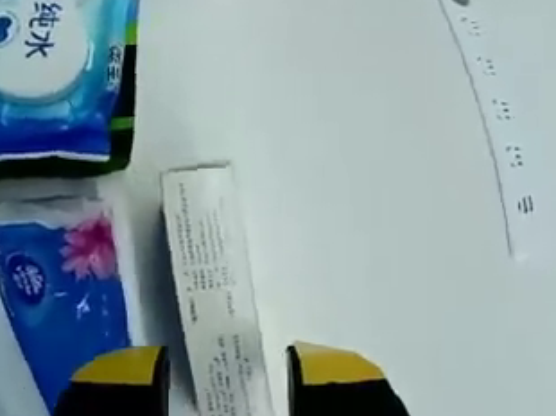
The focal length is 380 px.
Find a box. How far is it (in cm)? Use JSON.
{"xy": [199, 198], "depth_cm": 13.5}
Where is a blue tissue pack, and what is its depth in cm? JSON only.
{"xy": [36, 17], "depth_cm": 16.0}
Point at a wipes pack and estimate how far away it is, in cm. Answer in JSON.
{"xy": [29, 303], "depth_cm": 12.2}
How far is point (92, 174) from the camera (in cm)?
18.6
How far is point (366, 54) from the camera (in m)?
0.241
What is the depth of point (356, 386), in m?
0.082
